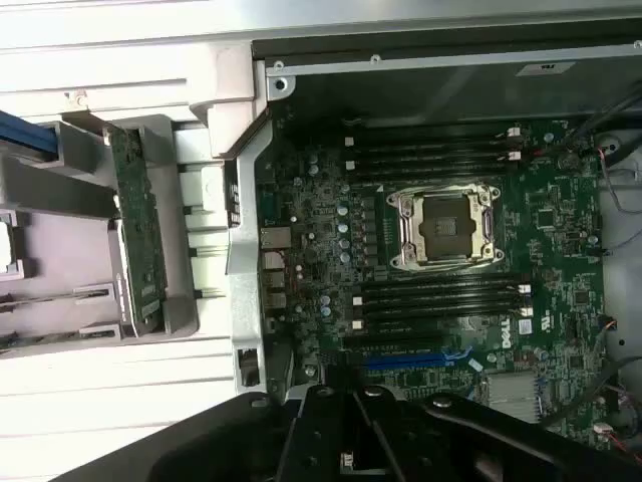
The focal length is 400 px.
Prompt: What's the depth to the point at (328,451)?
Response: 0.08 m

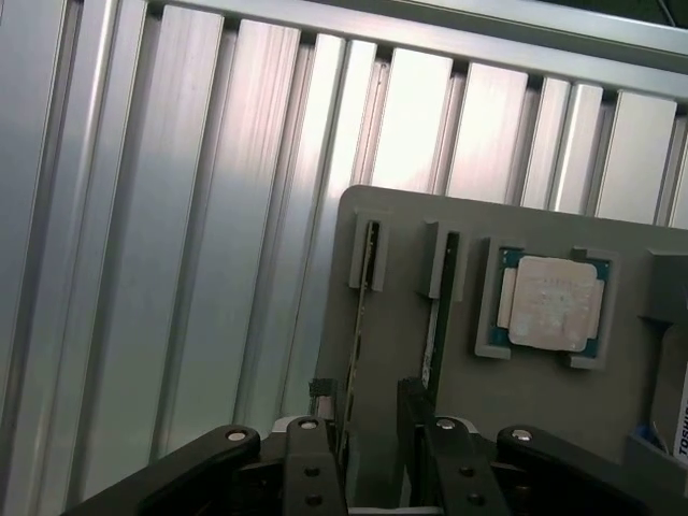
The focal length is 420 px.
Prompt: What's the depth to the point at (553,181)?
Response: 0.22 m

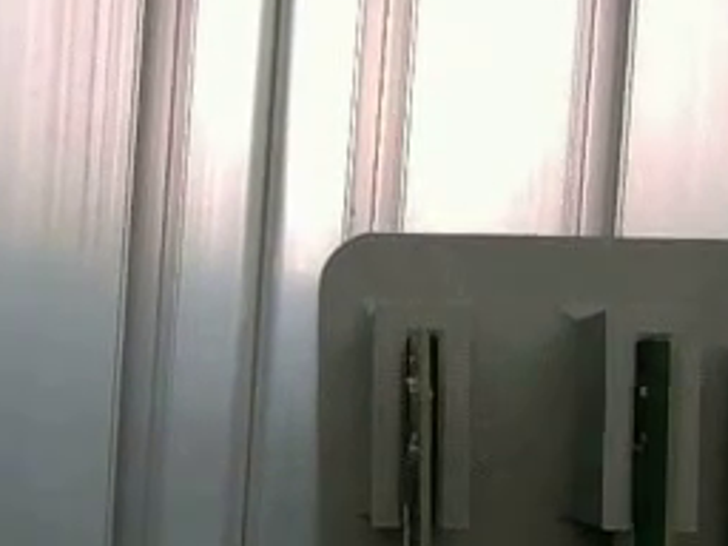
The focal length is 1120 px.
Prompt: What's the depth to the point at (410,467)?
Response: 0.17 m

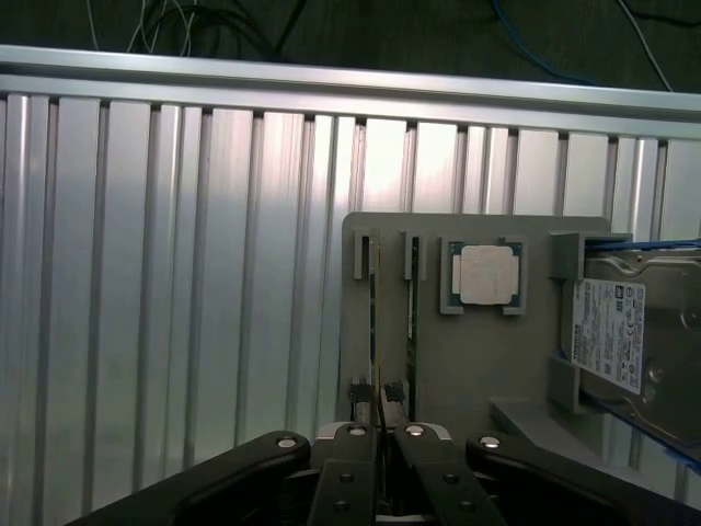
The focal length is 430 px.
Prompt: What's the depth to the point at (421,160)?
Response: 0.33 m

